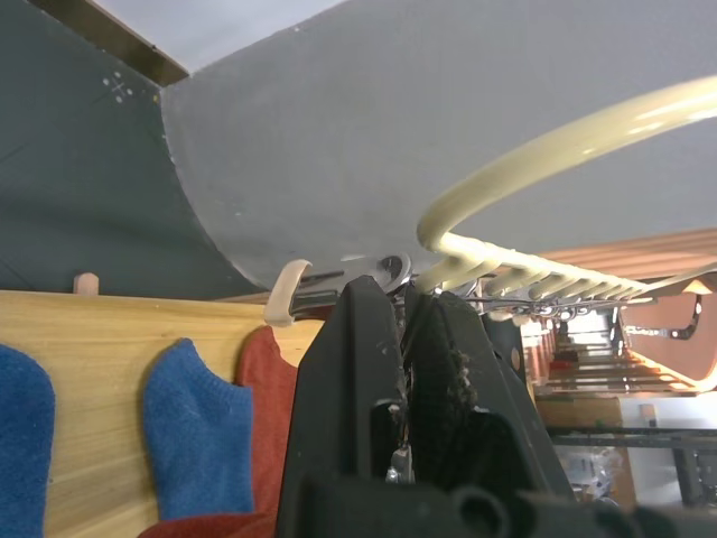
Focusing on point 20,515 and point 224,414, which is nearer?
point 20,515

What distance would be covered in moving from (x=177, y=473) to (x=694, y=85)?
33.3 cm

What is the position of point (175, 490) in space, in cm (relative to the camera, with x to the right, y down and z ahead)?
(-11.8, 15.0, 29.3)

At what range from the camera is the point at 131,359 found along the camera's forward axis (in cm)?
29.6

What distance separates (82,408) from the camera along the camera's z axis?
0.863 ft

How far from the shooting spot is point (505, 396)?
0.207ft

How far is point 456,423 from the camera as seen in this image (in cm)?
6.1

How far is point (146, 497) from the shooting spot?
0.919 ft

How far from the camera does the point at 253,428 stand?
0.367m

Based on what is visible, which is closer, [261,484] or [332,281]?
[332,281]

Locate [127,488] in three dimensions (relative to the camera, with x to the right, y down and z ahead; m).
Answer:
(-0.140, 0.138, 0.272)

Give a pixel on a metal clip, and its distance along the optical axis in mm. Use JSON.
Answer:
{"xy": [387, 270], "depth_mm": 98}

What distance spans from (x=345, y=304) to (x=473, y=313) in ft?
0.075

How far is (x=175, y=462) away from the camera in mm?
297

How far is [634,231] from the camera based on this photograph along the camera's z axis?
1.545 feet

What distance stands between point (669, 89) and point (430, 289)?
5.0 cm

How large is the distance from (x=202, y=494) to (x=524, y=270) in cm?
29.4
